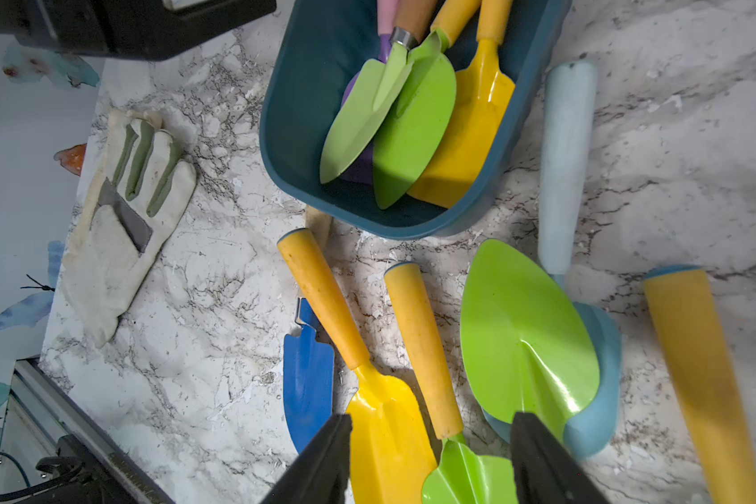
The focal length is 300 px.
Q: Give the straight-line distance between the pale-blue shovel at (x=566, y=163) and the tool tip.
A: The gap is 13.6cm.
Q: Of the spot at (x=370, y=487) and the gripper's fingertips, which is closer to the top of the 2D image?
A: The gripper's fingertips are closer to the top edge than the spot at (x=370, y=487).
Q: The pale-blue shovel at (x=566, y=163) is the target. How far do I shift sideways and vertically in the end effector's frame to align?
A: Move 7.2cm to the right and 6.2cm up.
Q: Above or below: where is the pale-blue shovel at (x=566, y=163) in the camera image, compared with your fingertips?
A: In the camera image, the pale-blue shovel at (x=566, y=163) is above the fingertips.
